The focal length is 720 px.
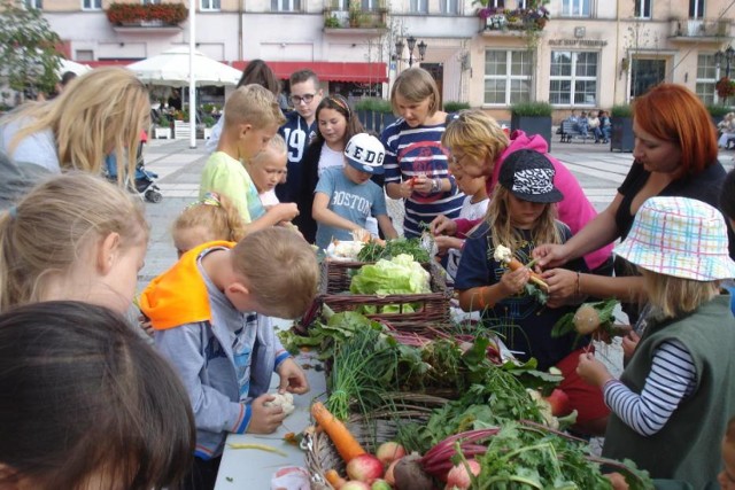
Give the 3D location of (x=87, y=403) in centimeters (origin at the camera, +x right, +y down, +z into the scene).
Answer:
(-36, 20, 92)

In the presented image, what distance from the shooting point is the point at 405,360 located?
203cm

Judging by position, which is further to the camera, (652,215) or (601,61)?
(601,61)

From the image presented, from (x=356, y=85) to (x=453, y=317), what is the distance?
107 feet

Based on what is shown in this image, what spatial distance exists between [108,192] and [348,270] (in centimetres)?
134

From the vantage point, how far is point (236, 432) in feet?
6.70

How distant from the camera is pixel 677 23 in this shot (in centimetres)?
3331

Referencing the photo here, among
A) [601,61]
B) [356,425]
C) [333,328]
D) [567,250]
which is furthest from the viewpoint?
[601,61]

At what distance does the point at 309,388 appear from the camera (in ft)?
7.88

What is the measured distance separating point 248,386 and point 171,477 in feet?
4.51

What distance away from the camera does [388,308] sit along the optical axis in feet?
8.36

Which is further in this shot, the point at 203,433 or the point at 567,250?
the point at 567,250

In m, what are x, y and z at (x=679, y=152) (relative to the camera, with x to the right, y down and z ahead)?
(1.12, -0.33, 2.57)

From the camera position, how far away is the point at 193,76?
20.1m

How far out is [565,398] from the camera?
2189 mm

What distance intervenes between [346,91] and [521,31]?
8549 millimetres

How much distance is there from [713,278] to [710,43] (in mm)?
36558

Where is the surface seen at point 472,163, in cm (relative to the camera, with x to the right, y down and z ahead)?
(48, -38, 330)

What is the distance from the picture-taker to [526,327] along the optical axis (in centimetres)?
281

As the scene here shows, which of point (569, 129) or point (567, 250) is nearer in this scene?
point (567, 250)

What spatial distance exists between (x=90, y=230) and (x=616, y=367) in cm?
323

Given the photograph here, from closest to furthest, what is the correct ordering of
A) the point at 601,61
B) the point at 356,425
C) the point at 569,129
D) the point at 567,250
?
1. the point at 356,425
2. the point at 567,250
3. the point at 569,129
4. the point at 601,61

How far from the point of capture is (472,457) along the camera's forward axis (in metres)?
1.53
